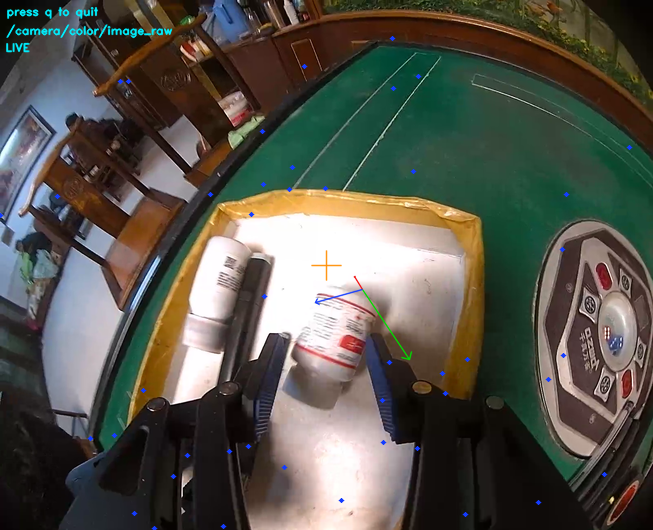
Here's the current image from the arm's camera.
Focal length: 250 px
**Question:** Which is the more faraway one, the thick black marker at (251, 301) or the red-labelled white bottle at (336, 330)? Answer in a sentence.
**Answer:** From the camera's viewpoint, the farther of the thick black marker at (251, 301) and the red-labelled white bottle at (336, 330) is the thick black marker.

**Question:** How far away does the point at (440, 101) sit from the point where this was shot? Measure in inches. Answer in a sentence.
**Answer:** From where the picture was taken, the point at (440, 101) is about 8.4 inches away.

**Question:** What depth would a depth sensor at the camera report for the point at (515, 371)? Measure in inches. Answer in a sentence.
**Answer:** The distance from the camera to the point at (515, 371) is 4.4 inches.

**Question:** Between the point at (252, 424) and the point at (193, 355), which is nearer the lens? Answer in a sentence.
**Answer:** Between the point at (252, 424) and the point at (193, 355), the nearer to the camera turns out to be the point at (252, 424).

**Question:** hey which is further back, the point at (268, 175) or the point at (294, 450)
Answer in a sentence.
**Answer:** Looking at the point at (268, 175) and the point at (294, 450), the one further back is the point at (268, 175).

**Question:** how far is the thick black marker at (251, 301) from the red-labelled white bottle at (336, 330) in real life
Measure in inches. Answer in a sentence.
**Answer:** The Euclidean distance from the red-labelled white bottle at (336, 330) to the thick black marker at (251, 301) measures 3.1 inches.

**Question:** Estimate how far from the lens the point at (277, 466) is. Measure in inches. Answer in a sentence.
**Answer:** From the viewpoint of this photo, the point at (277, 466) is 4.8 inches away.

